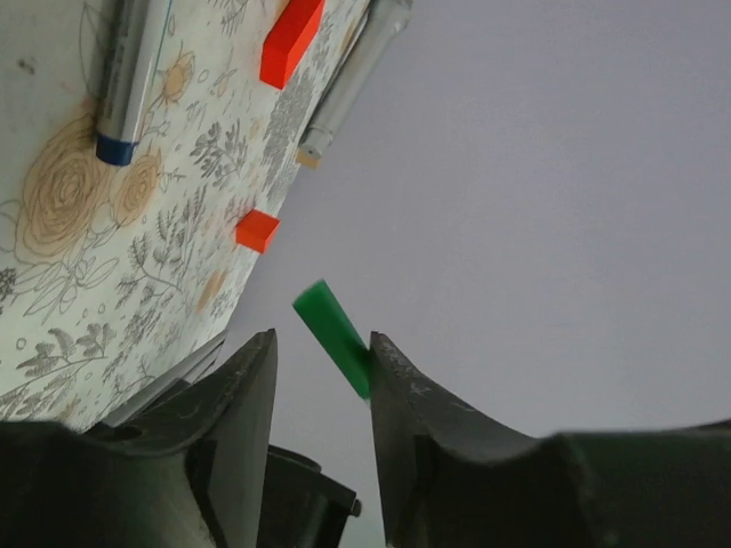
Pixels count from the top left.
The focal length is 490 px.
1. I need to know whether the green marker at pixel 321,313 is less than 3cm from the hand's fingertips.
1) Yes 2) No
1
